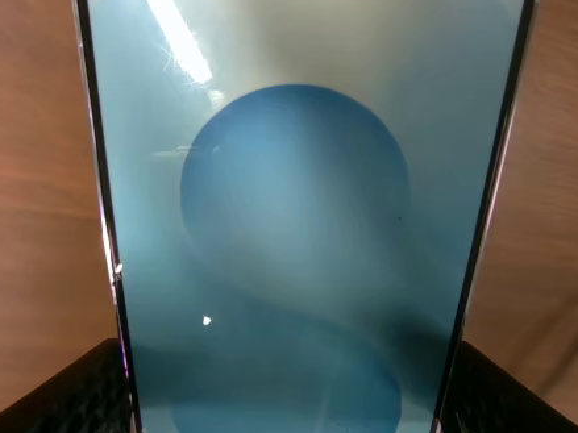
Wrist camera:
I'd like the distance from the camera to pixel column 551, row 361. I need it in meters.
0.252
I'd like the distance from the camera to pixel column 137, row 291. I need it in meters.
0.087
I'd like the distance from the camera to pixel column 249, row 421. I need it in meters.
0.098
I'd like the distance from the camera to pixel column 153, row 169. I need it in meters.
0.080
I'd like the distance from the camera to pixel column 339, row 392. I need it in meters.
0.096
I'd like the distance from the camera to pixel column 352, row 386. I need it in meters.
0.095
